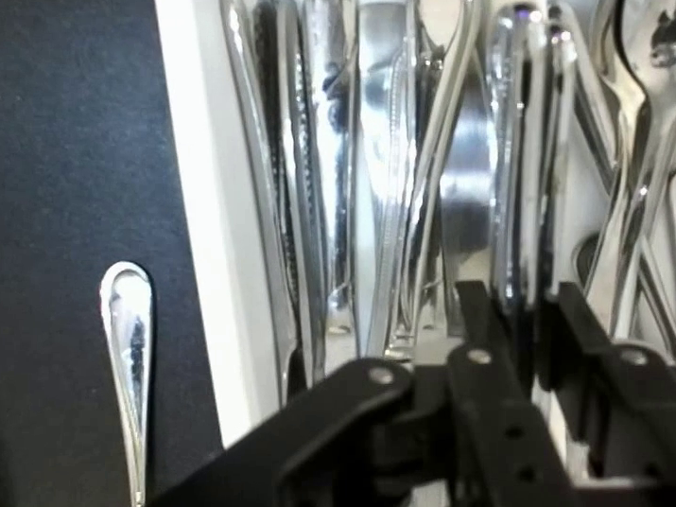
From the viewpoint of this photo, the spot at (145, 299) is 0.246 m away.
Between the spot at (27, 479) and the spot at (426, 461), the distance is 0.194 m.
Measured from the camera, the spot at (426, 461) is 0.122 m away.
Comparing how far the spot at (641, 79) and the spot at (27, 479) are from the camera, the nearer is the spot at (641, 79).
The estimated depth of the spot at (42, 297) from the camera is 0.248 m.
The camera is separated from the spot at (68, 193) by 0.242 m.
